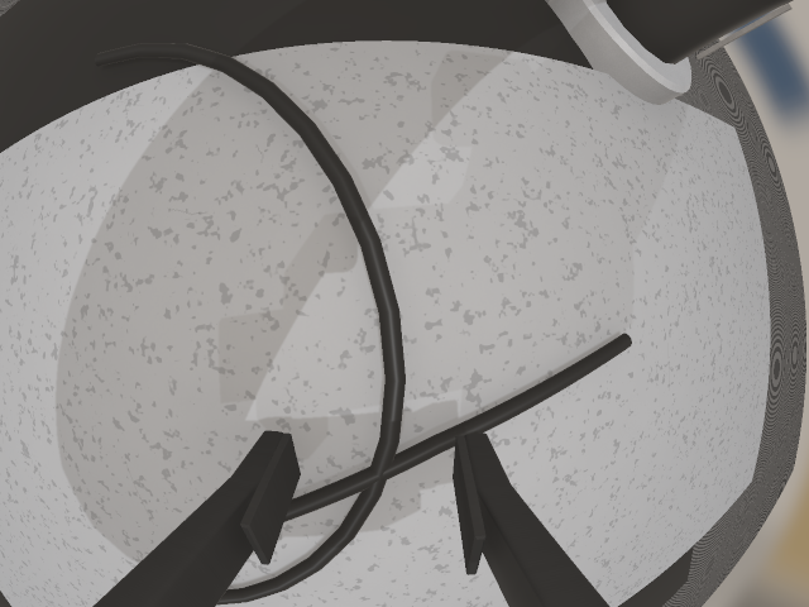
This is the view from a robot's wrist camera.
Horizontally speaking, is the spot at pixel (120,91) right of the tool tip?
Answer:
no
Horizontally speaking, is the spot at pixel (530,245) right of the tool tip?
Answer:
yes
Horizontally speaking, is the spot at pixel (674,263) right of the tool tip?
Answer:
yes
